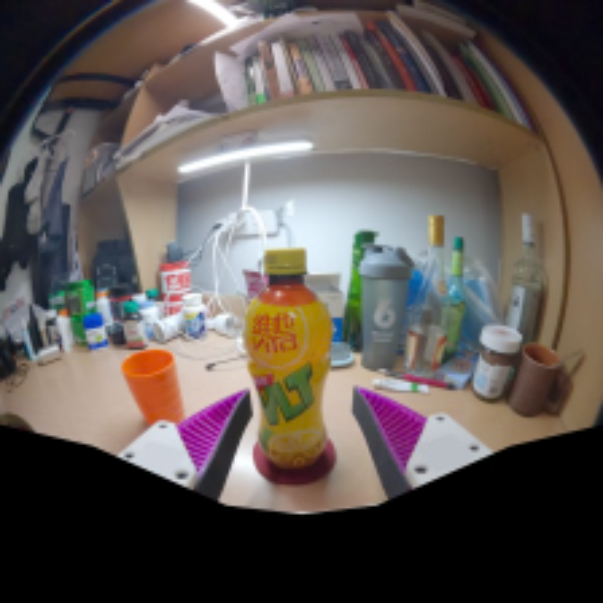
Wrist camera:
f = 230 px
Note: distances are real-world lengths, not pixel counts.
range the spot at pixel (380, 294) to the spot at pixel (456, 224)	43 centimetres
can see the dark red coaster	1
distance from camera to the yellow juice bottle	14 centimetres
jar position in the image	(496, 359)
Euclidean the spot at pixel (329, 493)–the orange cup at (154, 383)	21 centimetres
